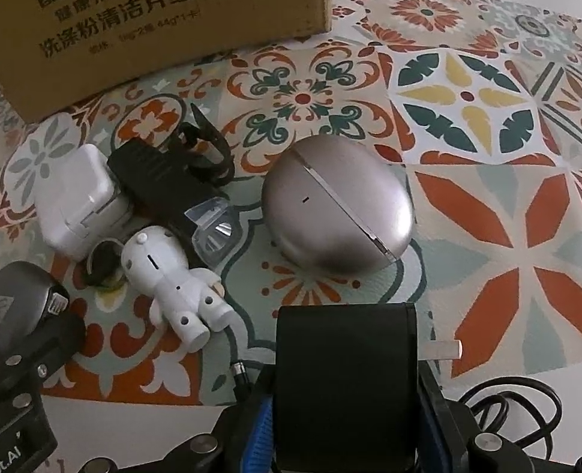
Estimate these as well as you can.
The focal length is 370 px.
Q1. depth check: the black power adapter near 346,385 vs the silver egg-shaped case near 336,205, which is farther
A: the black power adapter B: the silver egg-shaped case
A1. B

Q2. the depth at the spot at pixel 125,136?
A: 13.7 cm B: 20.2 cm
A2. B

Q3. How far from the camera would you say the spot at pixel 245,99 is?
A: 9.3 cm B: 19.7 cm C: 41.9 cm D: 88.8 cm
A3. B

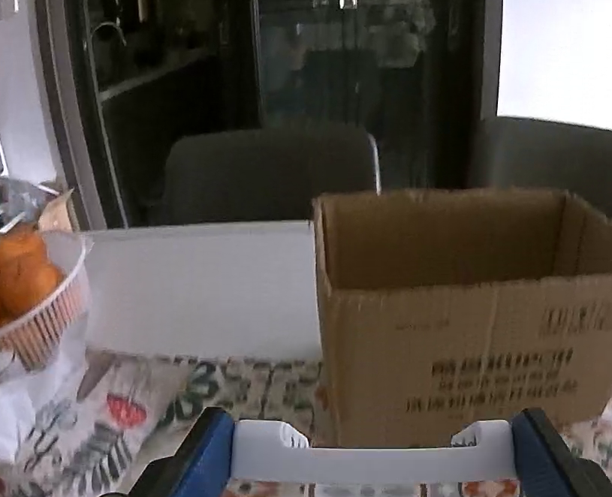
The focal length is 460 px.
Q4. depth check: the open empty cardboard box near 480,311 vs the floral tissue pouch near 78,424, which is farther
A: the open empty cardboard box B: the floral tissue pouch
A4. B

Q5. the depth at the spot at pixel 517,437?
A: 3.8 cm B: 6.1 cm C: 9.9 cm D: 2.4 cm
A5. C

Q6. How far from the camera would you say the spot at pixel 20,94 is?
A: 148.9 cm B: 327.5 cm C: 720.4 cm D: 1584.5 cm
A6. A

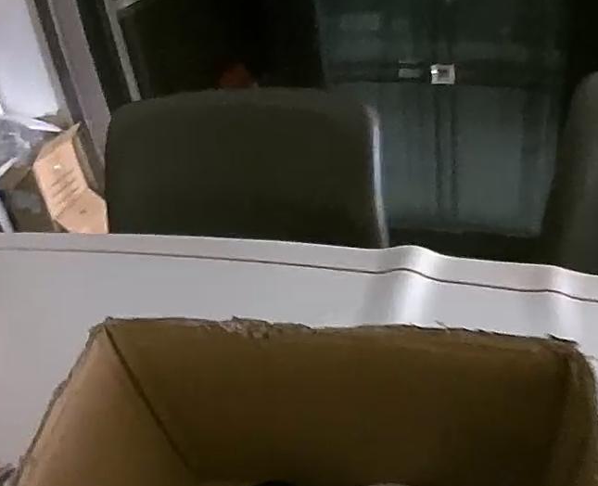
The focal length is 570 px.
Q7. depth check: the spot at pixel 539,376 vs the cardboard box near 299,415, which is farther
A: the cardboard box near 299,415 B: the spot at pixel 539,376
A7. A

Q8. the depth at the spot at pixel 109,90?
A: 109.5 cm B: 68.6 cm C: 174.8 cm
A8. C

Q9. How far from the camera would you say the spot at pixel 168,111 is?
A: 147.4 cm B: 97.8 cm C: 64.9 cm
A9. C

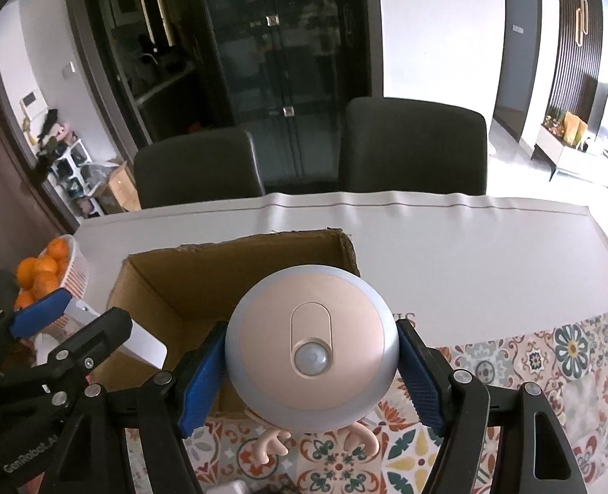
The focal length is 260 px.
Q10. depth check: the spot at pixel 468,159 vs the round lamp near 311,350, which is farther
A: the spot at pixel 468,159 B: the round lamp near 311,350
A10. A

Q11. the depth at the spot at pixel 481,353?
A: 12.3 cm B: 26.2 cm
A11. B

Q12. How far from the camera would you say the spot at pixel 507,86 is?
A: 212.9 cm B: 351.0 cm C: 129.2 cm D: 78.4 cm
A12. A

